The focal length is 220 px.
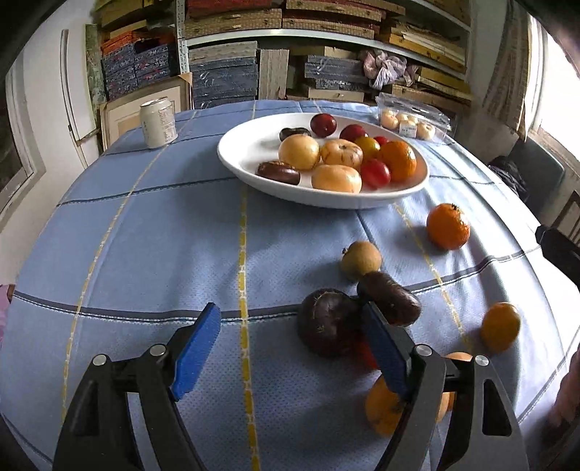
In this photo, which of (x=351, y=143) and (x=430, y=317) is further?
(x=351, y=143)

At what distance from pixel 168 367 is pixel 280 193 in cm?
14.9

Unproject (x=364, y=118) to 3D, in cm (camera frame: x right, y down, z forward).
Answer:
(17.1, -29.9, 43.9)

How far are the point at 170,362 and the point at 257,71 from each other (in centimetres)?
137.4

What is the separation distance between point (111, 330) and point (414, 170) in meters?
0.320

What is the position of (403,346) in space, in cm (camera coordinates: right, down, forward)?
(4.4, 3.9, 7.3)

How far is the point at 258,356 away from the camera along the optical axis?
0.119 metres

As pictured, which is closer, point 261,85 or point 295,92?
point 261,85

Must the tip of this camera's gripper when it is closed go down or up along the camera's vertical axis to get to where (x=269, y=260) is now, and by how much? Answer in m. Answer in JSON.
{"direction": "up", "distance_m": 0.025}

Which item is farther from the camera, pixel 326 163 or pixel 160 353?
pixel 326 163

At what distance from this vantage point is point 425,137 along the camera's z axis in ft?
1.265

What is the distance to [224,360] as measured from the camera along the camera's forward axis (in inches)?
4.56

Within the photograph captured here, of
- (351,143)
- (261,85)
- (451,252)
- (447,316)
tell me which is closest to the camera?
(447,316)

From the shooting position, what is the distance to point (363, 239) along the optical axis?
0.601ft

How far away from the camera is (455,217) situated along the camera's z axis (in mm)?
157

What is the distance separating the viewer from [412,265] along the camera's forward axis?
16.6 cm

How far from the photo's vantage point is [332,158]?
21.6 centimetres

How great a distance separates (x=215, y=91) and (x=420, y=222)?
51.63 inches

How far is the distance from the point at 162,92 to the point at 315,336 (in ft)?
4.493

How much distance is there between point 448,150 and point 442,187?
0.218 m

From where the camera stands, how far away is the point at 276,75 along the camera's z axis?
1.002 meters

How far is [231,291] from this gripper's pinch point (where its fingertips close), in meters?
0.044

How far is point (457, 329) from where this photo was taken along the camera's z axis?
0.414 ft

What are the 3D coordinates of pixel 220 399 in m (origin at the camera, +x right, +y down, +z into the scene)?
(-0.040, 0.086, 0.100)

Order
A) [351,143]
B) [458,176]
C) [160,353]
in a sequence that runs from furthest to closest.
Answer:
1. [458,176]
2. [351,143]
3. [160,353]

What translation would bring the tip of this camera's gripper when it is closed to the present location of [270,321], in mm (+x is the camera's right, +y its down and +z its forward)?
(-13, 12, 4)

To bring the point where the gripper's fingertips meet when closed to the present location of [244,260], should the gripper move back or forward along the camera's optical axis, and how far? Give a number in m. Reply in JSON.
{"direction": "forward", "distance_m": 0.035}
